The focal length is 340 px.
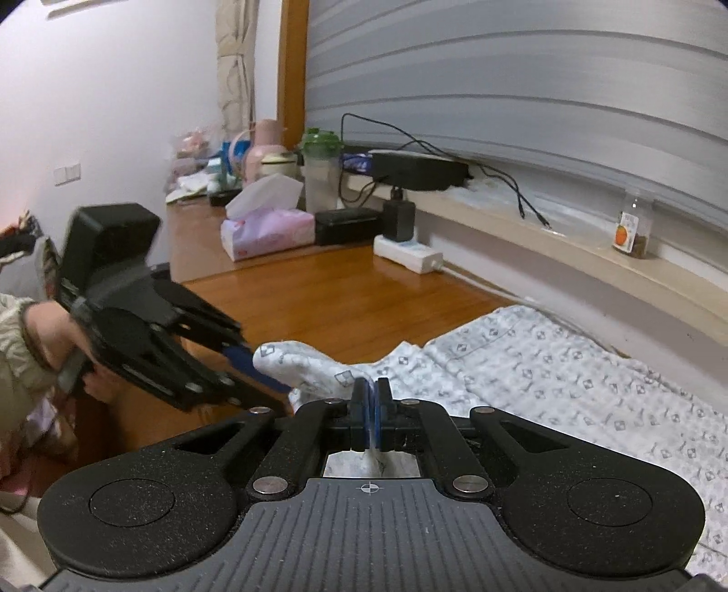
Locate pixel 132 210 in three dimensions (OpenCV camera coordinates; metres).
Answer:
(-0.170, -0.067, 0.192)

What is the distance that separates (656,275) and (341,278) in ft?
1.417

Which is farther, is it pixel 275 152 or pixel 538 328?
pixel 275 152

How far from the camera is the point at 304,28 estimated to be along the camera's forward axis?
878 mm

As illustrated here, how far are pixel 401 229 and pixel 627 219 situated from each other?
36.0 cm

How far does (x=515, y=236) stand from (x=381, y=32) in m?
0.628

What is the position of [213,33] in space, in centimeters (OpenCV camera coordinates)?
(-78.0, -133.1, 113.9)

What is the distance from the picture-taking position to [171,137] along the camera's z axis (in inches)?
50.74

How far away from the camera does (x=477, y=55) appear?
0.458 meters

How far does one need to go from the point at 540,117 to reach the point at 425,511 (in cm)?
54.1

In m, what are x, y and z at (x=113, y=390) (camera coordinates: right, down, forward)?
(-0.203, 0.068, 0.204)

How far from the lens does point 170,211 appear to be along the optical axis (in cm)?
102.8

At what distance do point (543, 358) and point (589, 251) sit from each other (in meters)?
0.137

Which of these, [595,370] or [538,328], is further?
[538,328]

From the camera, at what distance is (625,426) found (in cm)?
22.8

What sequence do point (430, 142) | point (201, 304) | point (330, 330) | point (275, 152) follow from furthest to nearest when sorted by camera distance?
1. point (275, 152)
2. point (430, 142)
3. point (330, 330)
4. point (201, 304)

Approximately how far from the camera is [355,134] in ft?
2.663

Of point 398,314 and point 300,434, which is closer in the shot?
point 300,434

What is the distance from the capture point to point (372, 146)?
75.9cm

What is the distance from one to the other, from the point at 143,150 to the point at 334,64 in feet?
3.526

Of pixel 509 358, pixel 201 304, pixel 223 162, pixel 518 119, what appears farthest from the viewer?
pixel 223 162

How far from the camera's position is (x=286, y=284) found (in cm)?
48.8

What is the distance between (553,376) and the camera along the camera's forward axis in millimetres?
296
